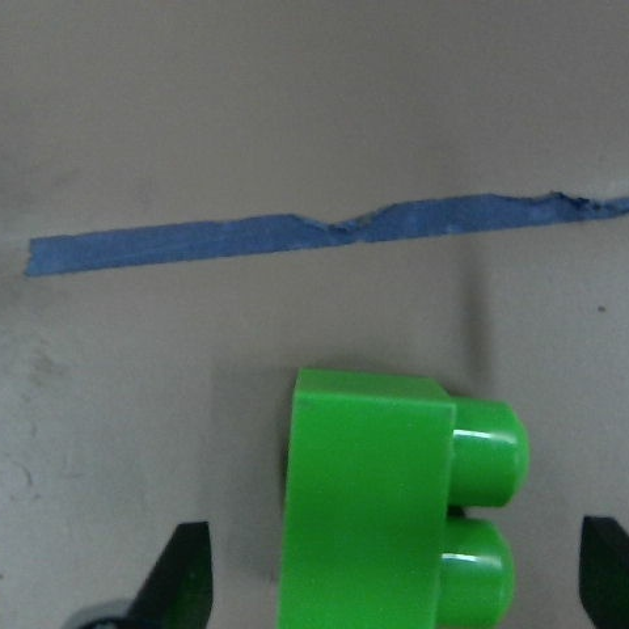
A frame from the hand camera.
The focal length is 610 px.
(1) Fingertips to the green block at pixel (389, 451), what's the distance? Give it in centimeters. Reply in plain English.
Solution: The distance separating the green block at pixel (389, 451) from the fingertips is 3.6 cm.
